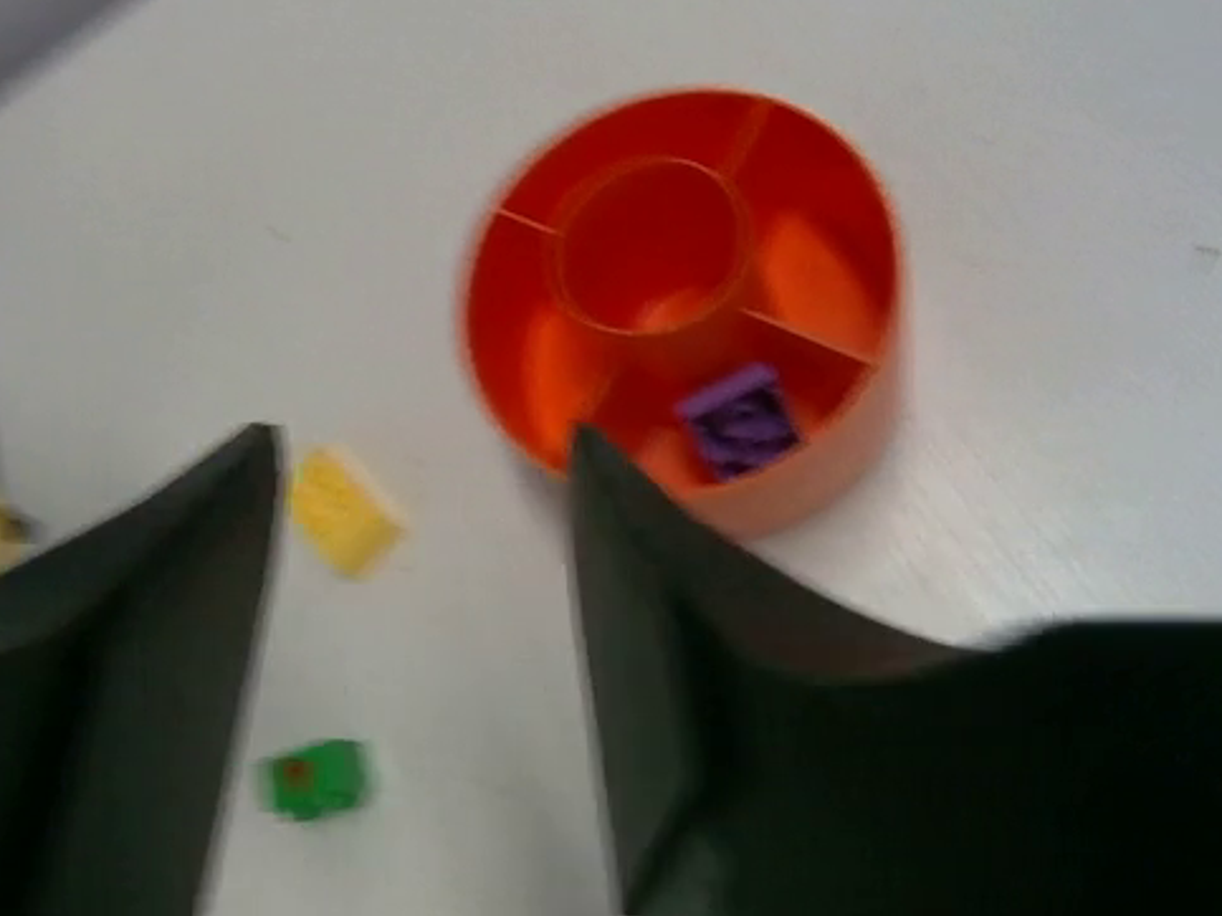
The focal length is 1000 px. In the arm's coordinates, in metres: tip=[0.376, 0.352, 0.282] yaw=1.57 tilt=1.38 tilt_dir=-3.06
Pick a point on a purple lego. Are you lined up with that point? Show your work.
Purple lego: at (737, 421)
Where the gripper would land if lowered vertically: (719, 685)
Offset right in the picture ≈ 0.027 m
Offset up in the picture ≈ 0.070 m
Picture right, in the arm's axes = (cos(yaw), sin(yaw)) = (cos(1.57), sin(1.57)) = (0.001, 1.000)
Picture up, in the arm's axes = (-sin(yaw), cos(yaw)) = (-1.000, 0.001)
Move = offset right × picture right + offset up × picture up = 0.027 × (0.001, 1.000) + 0.070 × (-1.000, 0.001) = (-0.070, 0.027) m
Goal = tip + move = (0.376, 0.352) + (-0.070, 0.027) = (0.306, 0.379) m
Length of the move = √((-0.070)² + 0.027²) = 0.075 m
Lined up (within 0.02 m)? 0.075 ≥ 0.02, so no
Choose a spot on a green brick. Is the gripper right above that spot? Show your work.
Green brick: at (322, 778)
Where the gripper would land if lowered vertically: (719, 685)
Offset right in the picture ≈ -0.148 m
Offset up in the picture ≈ -0.030 m
Picture right, in the arm's axes = (cos(yaw), sin(yaw)) = (cos(1.57), sin(1.57)) = (0.001, 1.000)
Picture up, in the arm's axes = (-sin(yaw), cos(yaw)) = (-1.000, 0.001)
Move = offset right × picture right + offset up × picture up = -0.148 × (0.001, 1.000) + (-0.030) × (-1.000, 0.001) = (0.030, -0.148) m
Goal = tip + move = (0.376, 0.352) + (0.030, -0.148) = (0.406, 0.204) m
Length of the move = √(0.030² + (-0.148)²) = 0.151 m
Lined up (within 0.02 m)? 0.151 ≥ 0.02, so no
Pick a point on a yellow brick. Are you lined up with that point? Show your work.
Yellow brick: at (345, 517)
Where the gripper would land if lowered vertically: (719, 685)
Offset right in the picture ≈ -0.150 m
Offset up in the picture ≈ 0.075 m
Picture right, in the arm's axes = (cos(yaw), sin(yaw)) = (cos(1.57), sin(1.57)) = (0.001, 1.000)
Picture up, in the arm's axes = (-sin(yaw), cos(yaw)) = (-1.000, 0.001)
Move = offset right × picture right + offset up × picture up = -0.150 × (0.001, 1.000) + 0.075 × (-1.000, 0.001) = (-0.075, -0.150) m
Goal = tip + move = (0.376, 0.352) + (-0.075, -0.150) = (0.301, 0.202) m
Length of the move = √((-0.075)² + (-0.150)²) = 0.168 m
Lined up (within 0.02 m)? 0.168 ≥ 0.02, so no
